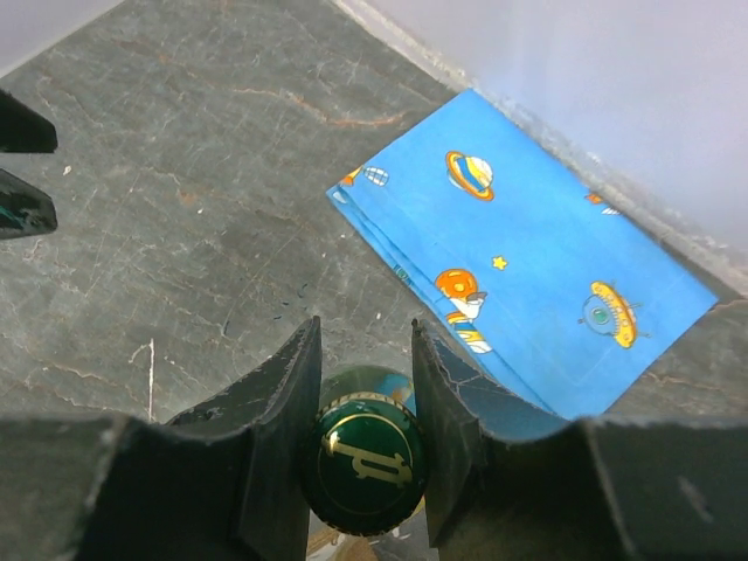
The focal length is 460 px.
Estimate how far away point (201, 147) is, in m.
0.44
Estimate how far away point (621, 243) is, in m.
0.38
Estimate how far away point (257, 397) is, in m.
0.08
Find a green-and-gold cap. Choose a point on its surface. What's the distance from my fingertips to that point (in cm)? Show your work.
Where the fingertips would meet: pixel (368, 333), depth ≈ 14.9 cm
Green-and-gold cap: pixel (365, 472), depth ≈ 9.6 cm
Forward = object depth − fingertip depth = 9.6 − 14.9 = -5.3 cm
Right of the fingertips ≈ 0.0 cm
Down from the fingertips ≈ 2.3 cm
Straight-line distance = √(forward² + right² + down²) = √((-5.3)² + 0.0² + 2.3²) = 5.8 cm
